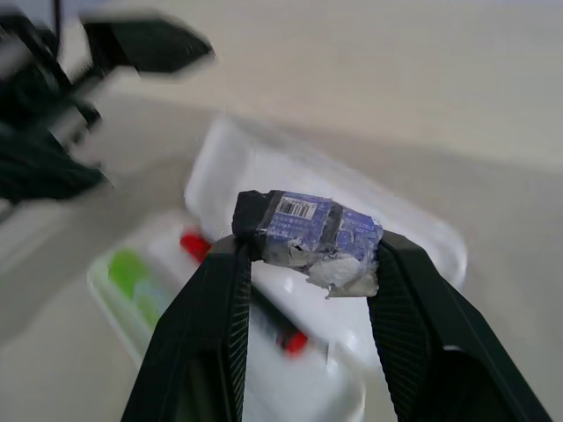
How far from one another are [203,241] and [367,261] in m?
0.18

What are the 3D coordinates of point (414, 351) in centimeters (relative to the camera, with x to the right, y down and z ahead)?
(2.5, 2.6, 6.4)

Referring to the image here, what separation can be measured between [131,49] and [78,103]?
3.9 centimetres

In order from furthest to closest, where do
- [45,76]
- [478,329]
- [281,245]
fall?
[45,76] > [281,245] > [478,329]

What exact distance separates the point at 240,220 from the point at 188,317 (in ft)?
0.11

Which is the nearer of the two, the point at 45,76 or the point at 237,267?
the point at 237,267

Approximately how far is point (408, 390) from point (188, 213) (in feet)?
0.75

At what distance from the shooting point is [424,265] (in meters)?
0.07

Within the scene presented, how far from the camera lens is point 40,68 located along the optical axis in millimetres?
167

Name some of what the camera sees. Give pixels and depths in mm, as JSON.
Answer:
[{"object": "small blue-wrapped block", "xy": [308, 236], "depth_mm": 83}]

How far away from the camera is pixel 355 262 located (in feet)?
0.26

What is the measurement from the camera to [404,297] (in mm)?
68

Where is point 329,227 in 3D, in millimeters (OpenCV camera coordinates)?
(13, 4, 85)

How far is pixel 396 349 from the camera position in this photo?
7.2 cm

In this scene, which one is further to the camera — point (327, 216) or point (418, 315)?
point (327, 216)

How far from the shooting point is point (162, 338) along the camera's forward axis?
62mm

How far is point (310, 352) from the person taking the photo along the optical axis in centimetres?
19.5

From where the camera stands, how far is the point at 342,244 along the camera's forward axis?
81 millimetres
